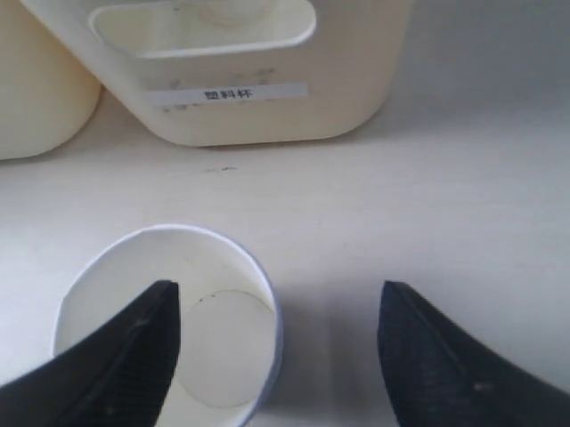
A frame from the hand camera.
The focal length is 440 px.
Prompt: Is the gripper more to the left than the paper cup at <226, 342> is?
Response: No.

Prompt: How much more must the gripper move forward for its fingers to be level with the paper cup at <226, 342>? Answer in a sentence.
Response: The forward offset of the paper cup at <226, 342> from the gripper's fingertips along the tool axis is 7.6 cm.

